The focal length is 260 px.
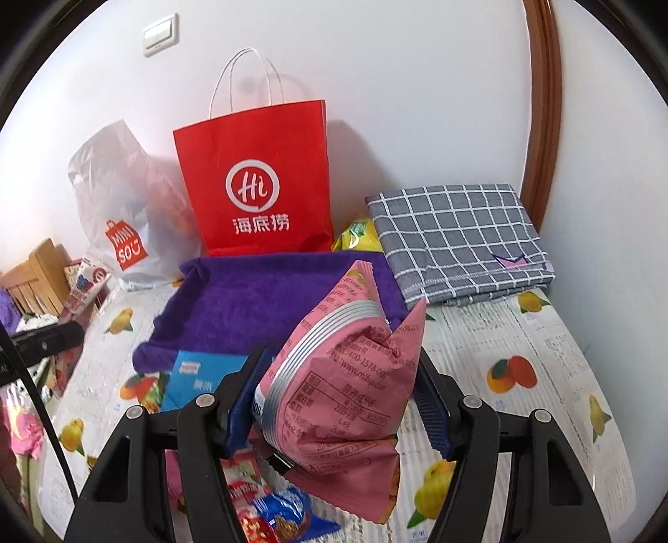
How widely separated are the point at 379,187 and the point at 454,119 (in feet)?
0.712

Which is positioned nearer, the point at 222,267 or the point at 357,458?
the point at 357,458

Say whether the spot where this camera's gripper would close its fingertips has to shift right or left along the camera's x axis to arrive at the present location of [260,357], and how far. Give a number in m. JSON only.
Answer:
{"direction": "left", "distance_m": 0.032}

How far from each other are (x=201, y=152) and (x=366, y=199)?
11.56 inches

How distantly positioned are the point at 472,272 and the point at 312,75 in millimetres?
432

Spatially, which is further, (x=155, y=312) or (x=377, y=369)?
(x=155, y=312)

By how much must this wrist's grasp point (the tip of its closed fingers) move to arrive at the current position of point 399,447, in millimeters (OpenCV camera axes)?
(58, 123, 81)

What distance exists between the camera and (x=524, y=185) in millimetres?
462

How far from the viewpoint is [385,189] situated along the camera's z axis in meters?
0.486

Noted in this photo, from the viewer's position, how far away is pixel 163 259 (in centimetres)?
37.8

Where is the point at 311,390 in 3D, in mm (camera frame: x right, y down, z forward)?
(-8, 31, 70)

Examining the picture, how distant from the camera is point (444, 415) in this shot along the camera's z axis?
67 millimetres

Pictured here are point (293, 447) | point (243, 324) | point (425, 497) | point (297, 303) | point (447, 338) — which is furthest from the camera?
point (297, 303)

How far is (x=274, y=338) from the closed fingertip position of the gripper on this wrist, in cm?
21.0

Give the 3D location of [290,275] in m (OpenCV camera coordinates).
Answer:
(-0.079, -0.013, 0.415)

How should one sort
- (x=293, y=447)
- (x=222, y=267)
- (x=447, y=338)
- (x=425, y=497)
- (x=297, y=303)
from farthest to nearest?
(x=222, y=267) > (x=297, y=303) > (x=447, y=338) > (x=425, y=497) > (x=293, y=447)

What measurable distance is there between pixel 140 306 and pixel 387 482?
19.48 inches

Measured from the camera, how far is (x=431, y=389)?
79 millimetres

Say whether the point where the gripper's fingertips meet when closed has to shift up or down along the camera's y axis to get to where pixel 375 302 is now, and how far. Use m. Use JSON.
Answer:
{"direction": "up", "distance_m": 0.030}

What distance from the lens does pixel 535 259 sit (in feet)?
1.253

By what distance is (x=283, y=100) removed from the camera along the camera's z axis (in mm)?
369

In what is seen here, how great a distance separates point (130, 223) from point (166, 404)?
31.1 cm

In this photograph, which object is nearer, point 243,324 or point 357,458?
point 357,458

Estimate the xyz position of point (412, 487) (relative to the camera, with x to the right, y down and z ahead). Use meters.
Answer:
(0.067, 0.188, 0.176)

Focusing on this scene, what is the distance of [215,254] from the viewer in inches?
16.48

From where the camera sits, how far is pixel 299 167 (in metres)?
0.332

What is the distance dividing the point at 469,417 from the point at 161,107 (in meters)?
0.621
